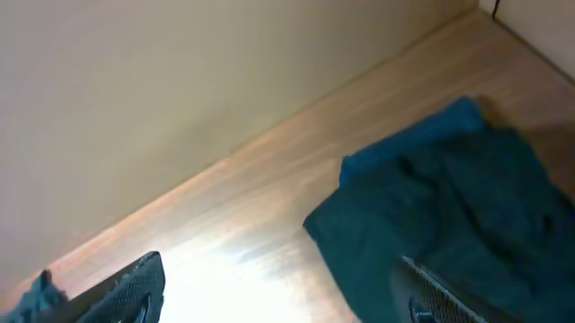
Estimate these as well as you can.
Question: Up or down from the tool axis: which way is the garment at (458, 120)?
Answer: down

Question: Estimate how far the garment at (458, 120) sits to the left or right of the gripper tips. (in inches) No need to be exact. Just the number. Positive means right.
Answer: 10

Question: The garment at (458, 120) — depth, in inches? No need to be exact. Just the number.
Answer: 17

